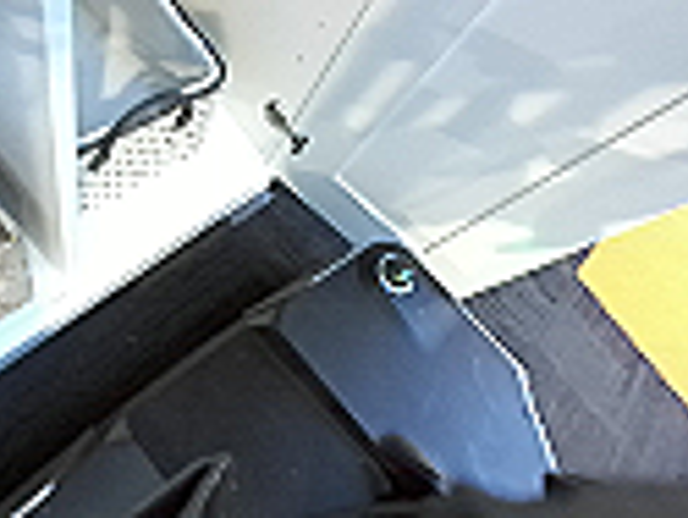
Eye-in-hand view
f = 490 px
The vector from the surface at (344,46) to the surface at (608,449) has a length of 0.998 m.
The surface at (382,405) lies at roughly 0.577 m from the camera.
In the depth comparison of the surface at (608,449) and the surface at (437,366), the closer one is the surface at (437,366).
The distance of the surface at (388,371) from the surface at (437,366) is about 0.070 m.
In the depth comparison of the surface at (388,371) and the surface at (542,289), the closer one is the surface at (388,371).
Taking depth into account, the surface at (382,405) and the surface at (41,460) are 0.462 m apart.
Relative to the camera, the surface at (344,46) sits at a depth of 0.621 m.
The camera is separated from the surface at (41,460) by 0.616 m.
